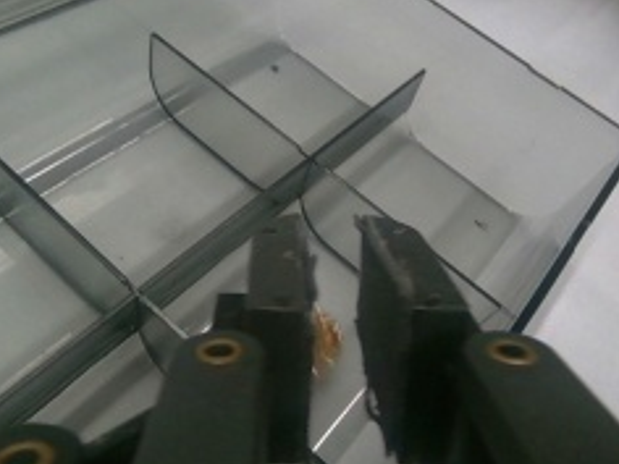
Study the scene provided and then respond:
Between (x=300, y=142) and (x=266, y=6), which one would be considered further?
(x=266, y=6)

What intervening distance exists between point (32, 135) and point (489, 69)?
0.438 feet

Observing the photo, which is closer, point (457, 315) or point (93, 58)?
point (457, 315)

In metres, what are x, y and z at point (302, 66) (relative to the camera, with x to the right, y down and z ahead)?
(-0.003, -0.060, 0.211)

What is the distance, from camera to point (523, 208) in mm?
192

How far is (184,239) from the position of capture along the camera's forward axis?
15.3 cm

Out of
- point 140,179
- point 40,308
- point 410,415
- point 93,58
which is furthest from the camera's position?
point 93,58

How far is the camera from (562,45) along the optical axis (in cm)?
26.9

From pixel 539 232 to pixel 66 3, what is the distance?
6.10 inches

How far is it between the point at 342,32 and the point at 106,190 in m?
0.096

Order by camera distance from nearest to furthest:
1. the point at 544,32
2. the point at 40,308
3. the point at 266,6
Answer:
the point at 40,308 → the point at 266,6 → the point at 544,32

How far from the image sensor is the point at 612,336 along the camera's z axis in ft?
0.576

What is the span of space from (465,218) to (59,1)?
5.17 inches

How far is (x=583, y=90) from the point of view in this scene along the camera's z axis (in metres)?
0.252

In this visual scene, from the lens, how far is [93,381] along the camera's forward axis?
12.3cm

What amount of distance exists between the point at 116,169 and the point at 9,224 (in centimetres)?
3.3

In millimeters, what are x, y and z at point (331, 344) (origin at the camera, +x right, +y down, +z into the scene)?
(5, 28, 142)

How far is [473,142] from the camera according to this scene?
0.619 ft

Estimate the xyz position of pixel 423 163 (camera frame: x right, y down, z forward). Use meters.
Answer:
(0.038, -0.023, 0.197)

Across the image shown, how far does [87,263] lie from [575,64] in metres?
0.232

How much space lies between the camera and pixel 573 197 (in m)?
0.173

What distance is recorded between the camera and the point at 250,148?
0.164m

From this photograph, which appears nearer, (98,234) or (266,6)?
(98,234)
